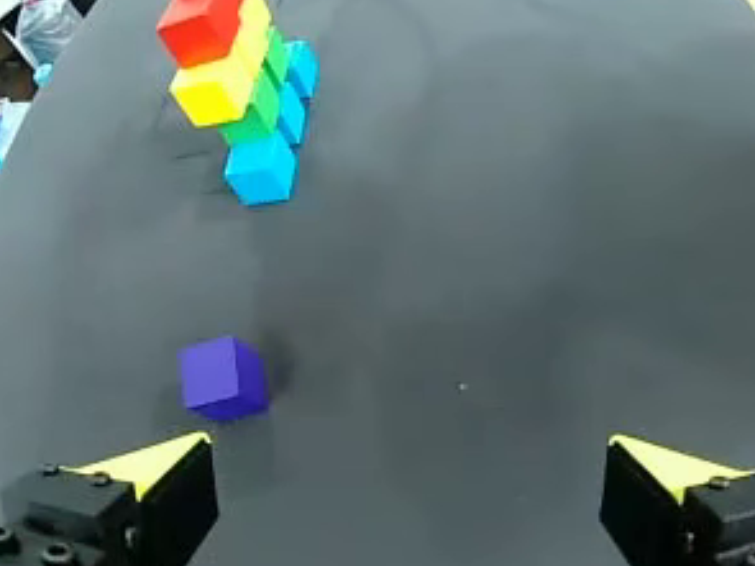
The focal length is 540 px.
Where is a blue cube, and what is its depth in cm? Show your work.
Location: (259, 172)
Edge pixels: (251, 142), (272, 200)
Apparent size = √((272 - 251)² + (200 - 142)²) = 62 px
True size ≈ 3.6 cm
Distance from the camera = focal length · true size / apparent size = 540 · 3.6 / 62 = 31.4 cm
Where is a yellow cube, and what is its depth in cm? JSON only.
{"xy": [213, 93], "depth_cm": 25.2}
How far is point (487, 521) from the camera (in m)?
0.20
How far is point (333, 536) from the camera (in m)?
0.21
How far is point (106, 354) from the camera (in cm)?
28.5
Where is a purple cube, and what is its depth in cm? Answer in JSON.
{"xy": [223, 382], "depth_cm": 22.8}
